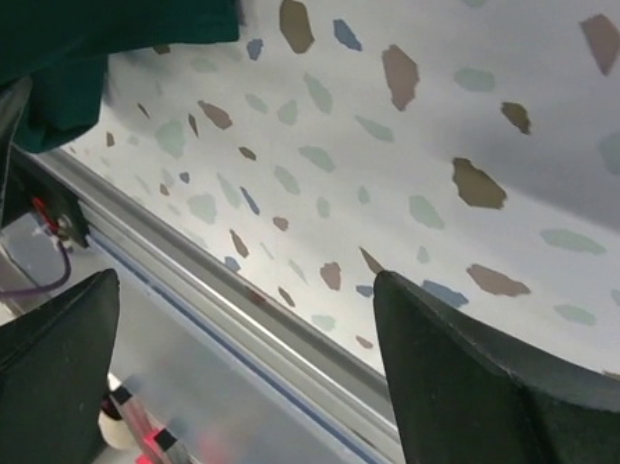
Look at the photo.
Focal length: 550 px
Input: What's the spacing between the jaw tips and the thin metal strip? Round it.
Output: 8 in
